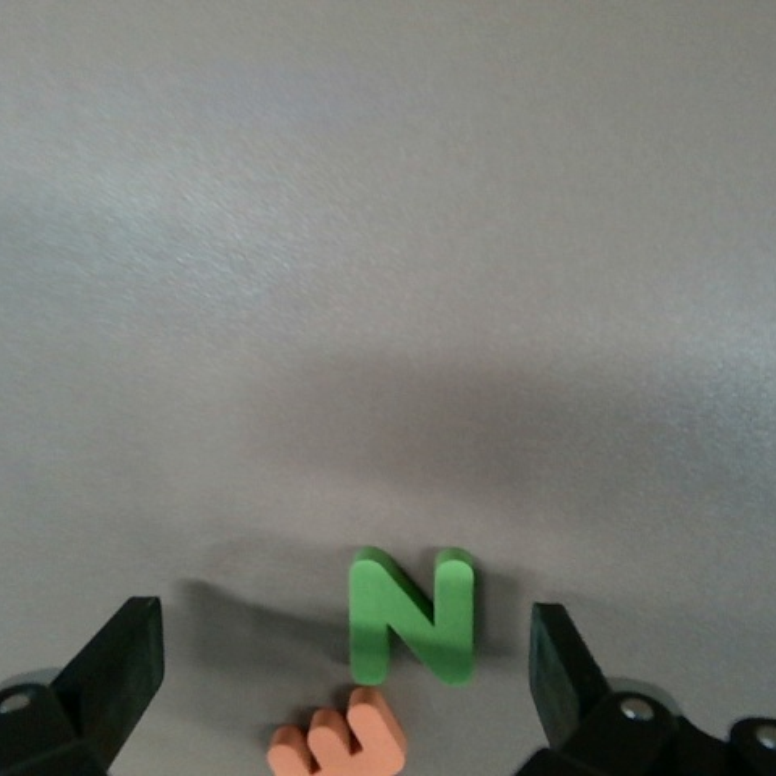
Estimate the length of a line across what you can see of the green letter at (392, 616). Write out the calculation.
Real span ≈ 2.9 cm
Endpoints: (350, 616), (472, 616)
Span in the image = 472 - 350 = 122 px
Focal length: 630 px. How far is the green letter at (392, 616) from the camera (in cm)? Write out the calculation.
Distance = focal length * real span / span in the image = 630 * 2.9 / 122 = 15.0 cm
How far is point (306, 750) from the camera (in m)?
0.159
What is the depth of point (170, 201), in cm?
15.0
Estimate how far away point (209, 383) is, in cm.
15.4
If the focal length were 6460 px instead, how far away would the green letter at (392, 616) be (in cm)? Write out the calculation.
Distance = focal length * real span / span in the image = 6460 * 2.9 / 122 = 153.6 cm
